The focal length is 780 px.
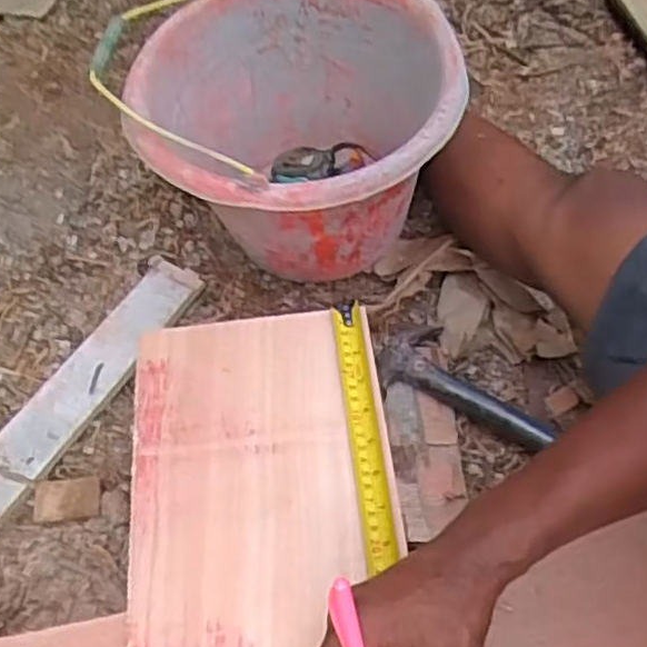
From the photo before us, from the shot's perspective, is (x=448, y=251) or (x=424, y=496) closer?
(x=424, y=496)

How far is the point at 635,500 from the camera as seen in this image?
16.30 inches

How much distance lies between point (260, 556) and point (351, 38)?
0.56 metres

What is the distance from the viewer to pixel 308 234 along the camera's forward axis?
28.58 inches

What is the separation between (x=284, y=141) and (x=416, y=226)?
0.19m

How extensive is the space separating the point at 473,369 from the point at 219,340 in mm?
268

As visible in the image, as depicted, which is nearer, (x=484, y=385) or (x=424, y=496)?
(x=424, y=496)

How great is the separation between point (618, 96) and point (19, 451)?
0.81 meters

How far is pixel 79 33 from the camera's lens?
1167 mm

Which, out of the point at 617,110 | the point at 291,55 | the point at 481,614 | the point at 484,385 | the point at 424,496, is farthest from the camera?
the point at 617,110

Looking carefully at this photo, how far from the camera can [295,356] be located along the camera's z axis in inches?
24.50

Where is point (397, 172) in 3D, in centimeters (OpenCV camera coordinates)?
(6.1, -12.3, 63.9)

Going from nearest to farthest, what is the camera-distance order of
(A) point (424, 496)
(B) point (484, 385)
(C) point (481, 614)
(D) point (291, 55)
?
(C) point (481, 614)
(A) point (424, 496)
(B) point (484, 385)
(D) point (291, 55)

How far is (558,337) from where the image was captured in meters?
0.76

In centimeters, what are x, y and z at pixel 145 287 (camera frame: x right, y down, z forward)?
(-18.7, -3.8, 82.4)

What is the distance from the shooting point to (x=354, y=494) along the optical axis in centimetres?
54.3

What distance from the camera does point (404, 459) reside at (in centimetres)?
69.9

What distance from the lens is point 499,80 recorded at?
3.306 feet

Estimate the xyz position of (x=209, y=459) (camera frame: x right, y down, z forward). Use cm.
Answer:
(-8.2, 9.8, 56.3)

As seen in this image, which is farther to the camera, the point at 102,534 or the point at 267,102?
the point at 267,102

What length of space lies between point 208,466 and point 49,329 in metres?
0.35

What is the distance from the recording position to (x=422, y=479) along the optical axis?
27.15 inches
